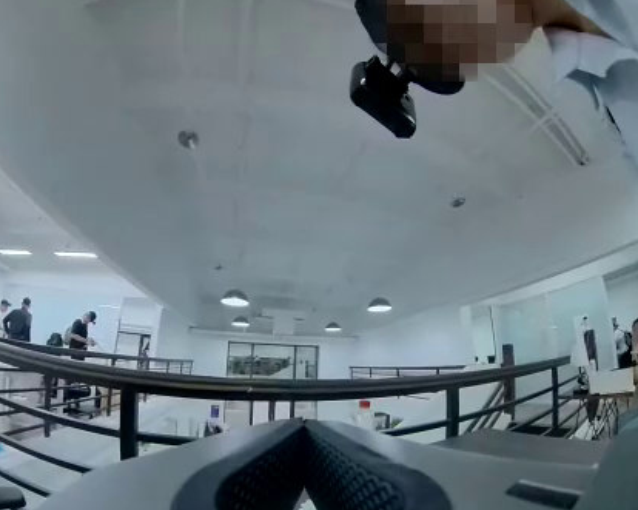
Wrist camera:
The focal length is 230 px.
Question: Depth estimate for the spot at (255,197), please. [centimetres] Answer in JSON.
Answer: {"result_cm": 358.8}

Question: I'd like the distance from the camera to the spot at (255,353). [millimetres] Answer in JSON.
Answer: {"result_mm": 6521}

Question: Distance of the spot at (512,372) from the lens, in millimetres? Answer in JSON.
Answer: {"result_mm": 1058}

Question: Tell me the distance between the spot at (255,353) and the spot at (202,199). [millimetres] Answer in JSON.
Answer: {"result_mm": 4971}

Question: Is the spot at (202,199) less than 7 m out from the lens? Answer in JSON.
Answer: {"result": true}

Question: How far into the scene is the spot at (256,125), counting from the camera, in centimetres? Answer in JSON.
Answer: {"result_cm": 251.6}

